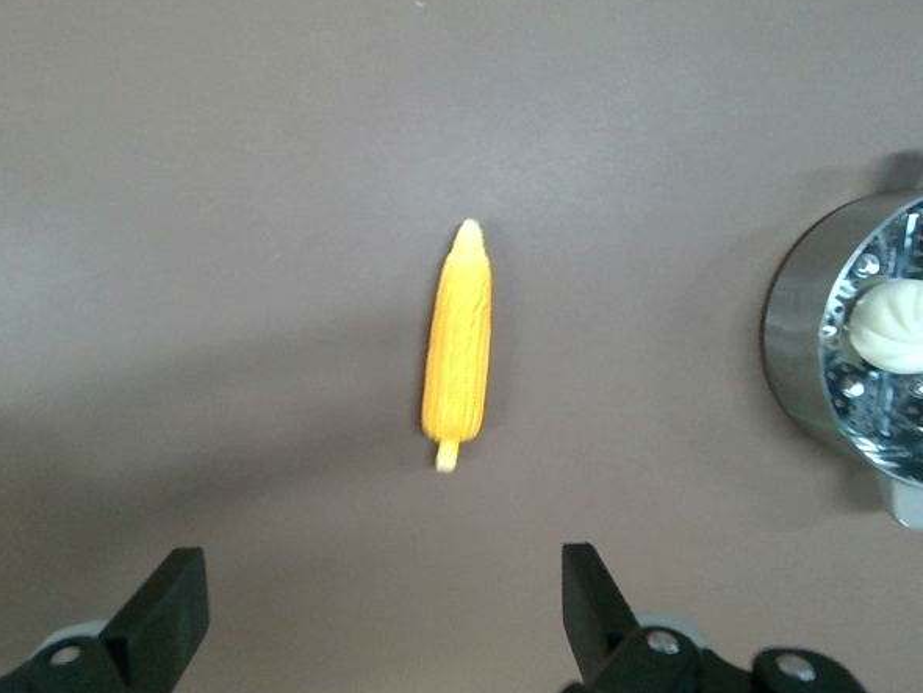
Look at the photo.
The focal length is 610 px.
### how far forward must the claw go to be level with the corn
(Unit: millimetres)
320 mm along the approach axis.

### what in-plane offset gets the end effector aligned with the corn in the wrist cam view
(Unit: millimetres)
Needs 42 mm to the right and 37 mm up to point at the corn.

